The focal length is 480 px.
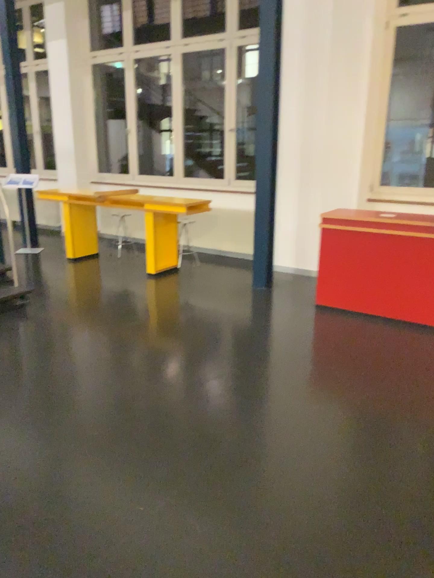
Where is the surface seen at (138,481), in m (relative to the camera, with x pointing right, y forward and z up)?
(-0.35, 2.14, -0.89)

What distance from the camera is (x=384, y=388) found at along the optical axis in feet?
9.76

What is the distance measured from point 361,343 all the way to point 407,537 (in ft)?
6.36

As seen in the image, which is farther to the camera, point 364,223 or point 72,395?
point 364,223

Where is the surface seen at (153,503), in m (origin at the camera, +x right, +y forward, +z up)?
(-0.26, 2.01, -0.93)

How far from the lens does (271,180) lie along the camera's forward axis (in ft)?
16.1

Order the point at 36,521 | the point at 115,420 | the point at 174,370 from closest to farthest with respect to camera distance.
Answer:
the point at 36,521, the point at 115,420, the point at 174,370

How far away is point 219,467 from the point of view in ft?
7.36

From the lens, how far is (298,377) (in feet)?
10.2

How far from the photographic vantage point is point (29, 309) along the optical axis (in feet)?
14.3

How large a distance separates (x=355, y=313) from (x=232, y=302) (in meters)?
1.12

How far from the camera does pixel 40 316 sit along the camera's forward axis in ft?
13.8

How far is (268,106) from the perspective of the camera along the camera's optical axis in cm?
472

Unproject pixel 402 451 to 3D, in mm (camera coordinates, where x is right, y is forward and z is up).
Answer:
(923, 2365, -838)

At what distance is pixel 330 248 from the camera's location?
4.36 meters

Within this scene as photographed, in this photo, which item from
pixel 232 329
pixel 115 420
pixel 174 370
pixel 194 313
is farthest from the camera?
pixel 194 313

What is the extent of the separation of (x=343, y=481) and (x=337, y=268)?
8.15 ft

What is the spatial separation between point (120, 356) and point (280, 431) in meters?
1.37

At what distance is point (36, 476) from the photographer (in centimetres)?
216

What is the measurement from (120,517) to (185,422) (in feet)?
2.40

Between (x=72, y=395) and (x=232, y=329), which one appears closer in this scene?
(x=72, y=395)

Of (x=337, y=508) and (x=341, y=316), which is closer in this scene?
(x=337, y=508)

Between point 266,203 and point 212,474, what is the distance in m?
3.26
